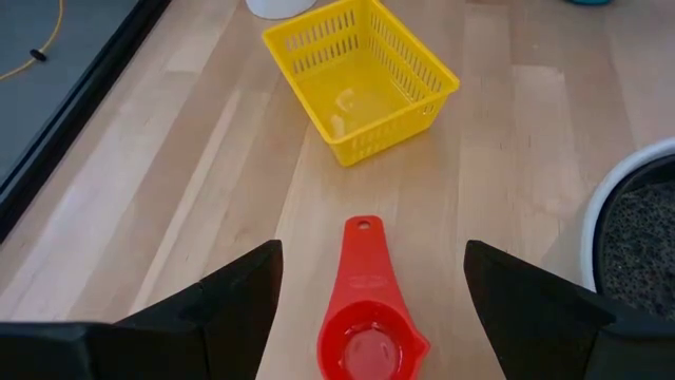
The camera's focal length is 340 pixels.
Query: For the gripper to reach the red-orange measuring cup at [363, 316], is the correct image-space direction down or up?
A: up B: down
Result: B
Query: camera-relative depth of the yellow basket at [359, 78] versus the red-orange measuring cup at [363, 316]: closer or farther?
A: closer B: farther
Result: B
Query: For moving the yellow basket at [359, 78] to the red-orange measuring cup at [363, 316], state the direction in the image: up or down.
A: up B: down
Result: B
